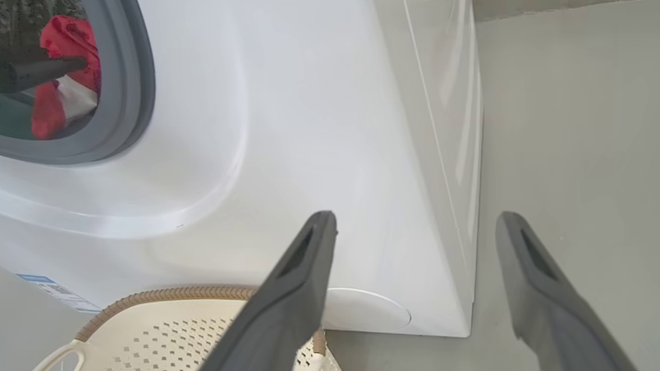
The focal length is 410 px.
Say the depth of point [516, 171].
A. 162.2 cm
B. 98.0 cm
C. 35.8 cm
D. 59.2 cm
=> D
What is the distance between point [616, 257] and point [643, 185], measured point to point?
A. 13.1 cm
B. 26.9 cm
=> A
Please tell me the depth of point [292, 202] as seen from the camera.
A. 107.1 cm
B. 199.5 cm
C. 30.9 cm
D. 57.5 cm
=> C
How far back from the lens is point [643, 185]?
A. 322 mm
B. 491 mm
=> B
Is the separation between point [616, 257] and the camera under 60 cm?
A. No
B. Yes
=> B
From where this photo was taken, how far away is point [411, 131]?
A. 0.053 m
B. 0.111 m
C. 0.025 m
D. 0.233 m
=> D
